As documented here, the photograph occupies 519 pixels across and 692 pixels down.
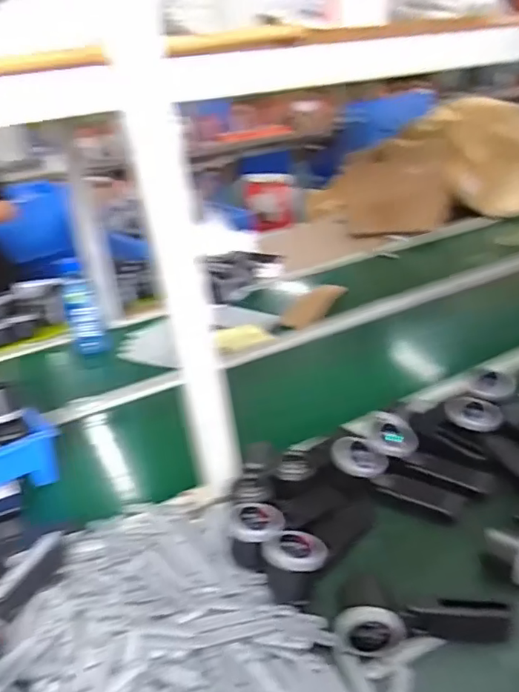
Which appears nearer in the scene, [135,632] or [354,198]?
[135,632]

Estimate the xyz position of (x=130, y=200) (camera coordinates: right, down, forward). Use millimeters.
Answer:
(-283, -320, 1214)

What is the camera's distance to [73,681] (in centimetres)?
52.4

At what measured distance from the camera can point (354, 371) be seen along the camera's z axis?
229.3 cm

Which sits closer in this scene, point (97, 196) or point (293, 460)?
point (293, 460)

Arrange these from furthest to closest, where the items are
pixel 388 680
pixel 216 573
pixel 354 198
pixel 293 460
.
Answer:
pixel 354 198
pixel 293 460
pixel 216 573
pixel 388 680

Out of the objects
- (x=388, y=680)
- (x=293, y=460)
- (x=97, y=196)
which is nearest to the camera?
(x=388, y=680)

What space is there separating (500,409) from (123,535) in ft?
1.798

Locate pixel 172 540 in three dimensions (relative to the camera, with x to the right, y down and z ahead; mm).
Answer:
(-106, 238, 675)

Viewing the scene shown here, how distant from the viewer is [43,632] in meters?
0.582

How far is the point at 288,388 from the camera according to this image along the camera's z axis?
243.9 centimetres

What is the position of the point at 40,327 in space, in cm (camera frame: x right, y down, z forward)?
(-55.0, -4.7, 138.8)

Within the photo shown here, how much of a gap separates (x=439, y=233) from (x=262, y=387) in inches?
41.92

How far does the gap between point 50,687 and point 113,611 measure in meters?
0.089

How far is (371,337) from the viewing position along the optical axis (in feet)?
7.560

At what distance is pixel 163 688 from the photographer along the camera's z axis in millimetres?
512

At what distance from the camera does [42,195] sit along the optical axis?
2.076 m

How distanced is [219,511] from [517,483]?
1.249 feet

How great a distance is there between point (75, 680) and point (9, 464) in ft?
1.225

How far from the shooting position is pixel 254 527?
62.9 cm

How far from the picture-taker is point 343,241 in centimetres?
197.2

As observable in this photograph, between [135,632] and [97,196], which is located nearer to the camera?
[135,632]

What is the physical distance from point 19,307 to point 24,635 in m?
1.062
